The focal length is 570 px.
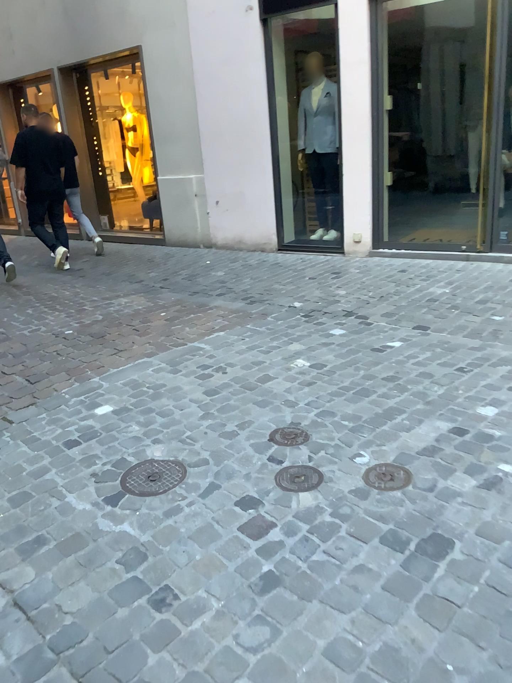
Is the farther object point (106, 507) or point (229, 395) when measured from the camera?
point (229, 395)

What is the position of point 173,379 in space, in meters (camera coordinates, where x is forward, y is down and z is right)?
(3.11, 0.25, -0.45)

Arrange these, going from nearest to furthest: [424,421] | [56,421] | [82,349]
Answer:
[424,421] → [56,421] → [82,349]

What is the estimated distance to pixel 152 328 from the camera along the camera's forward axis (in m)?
4.00

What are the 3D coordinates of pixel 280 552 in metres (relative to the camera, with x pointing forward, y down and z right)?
(1.75, 0.67, 0.08)

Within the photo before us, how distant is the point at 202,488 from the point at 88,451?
24.5 inches

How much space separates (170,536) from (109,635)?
387 millimetres

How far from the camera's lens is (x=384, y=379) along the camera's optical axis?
9.54 ft

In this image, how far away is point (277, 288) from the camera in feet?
16.0

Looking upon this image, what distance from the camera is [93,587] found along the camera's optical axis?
170 cm

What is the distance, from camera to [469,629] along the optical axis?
1446 millimetres

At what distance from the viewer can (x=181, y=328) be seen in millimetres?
3955

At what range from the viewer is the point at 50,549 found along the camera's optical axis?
1.87 metres

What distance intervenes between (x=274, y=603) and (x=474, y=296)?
328 cm

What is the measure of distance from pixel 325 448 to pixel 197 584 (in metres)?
0.83

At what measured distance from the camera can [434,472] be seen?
208cm

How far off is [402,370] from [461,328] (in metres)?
0.84

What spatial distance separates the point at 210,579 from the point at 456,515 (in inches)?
32.1

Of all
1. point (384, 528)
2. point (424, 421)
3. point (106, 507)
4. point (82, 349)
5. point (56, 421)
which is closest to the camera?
point (384, 528)

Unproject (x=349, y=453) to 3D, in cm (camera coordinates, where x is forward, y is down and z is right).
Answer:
(225, 47, 37)

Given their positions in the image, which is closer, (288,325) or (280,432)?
(280,432)

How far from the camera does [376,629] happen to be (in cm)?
147

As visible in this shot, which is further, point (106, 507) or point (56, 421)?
point (56, 421)
